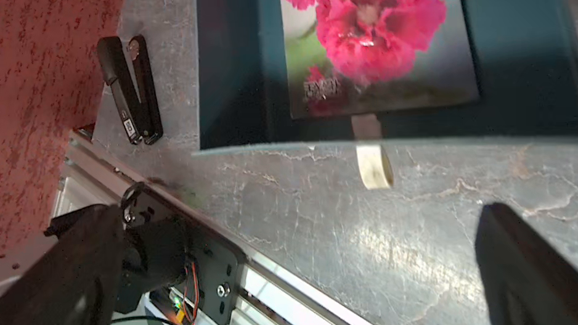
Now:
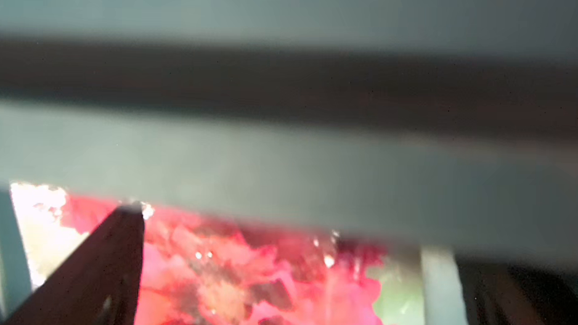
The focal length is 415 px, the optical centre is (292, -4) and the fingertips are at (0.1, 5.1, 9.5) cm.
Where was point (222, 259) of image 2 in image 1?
out of view
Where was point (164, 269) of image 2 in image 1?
[341, 7]
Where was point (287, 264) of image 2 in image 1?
out of view
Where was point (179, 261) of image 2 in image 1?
[348, 1]
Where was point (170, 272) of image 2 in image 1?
[344, 8]
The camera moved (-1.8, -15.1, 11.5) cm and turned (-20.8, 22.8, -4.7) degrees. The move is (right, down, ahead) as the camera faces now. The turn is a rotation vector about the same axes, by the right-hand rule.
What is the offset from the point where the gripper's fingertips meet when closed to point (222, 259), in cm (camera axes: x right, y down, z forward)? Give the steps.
Match in image 1: out of view, so can't triangulate
Depth: about 11.2 cm
Right of the camera: about -1.9 cm
Down from the camera: about 6.7 cm
Offset = (right, down, depth) - fingertips = (-1.9, 6.7, 11.2) - (0.1, 5.1, 9.5) = (-2.0, 1.6, 1.7) cm
Between the fingers? no
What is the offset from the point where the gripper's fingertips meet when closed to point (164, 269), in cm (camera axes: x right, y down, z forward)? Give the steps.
Match in image 1: (341, 7)
Lens distortion: small
With the camera's turn undone = (341, 7) rotated by (20.8, -22.8, 4.7) degrees = (174, -156)
Disparity in y = -156 - 269 = -425 px
Pixels from centre = -156 - (-4) = -152 px
Depth = (focal length * move down - pixels from centre * move ahead) / disparity = (415 * (-15.1) - (-152) * 11.5) / (-425) = (-6266.5 - (-1748)) / (-425) = -4518.5 / (-425) = 10.6 cm
Right of the camera: about -3.3 cm
Down from the camera: about 6.5 cm
Offset = (right, down, depth) - fingertips = (-3.3, 6.5, 10.6) - (0.1, 5.1, 9.5) = (-3.4, 1.4, 1.1) cm
Between the fingers? no
